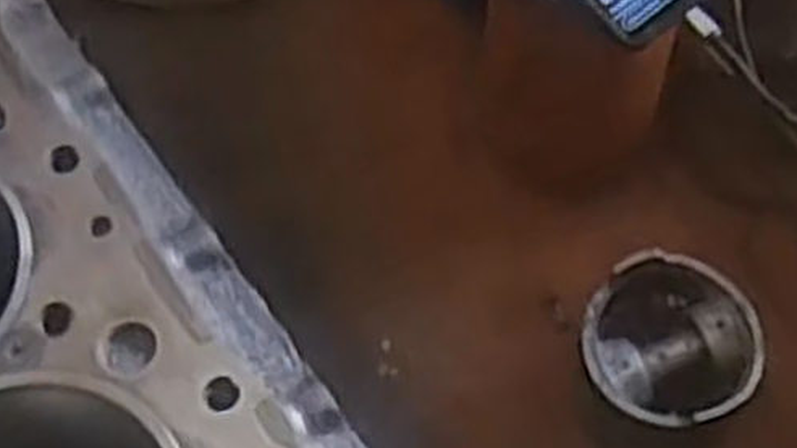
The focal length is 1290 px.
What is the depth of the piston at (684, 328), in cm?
71.4
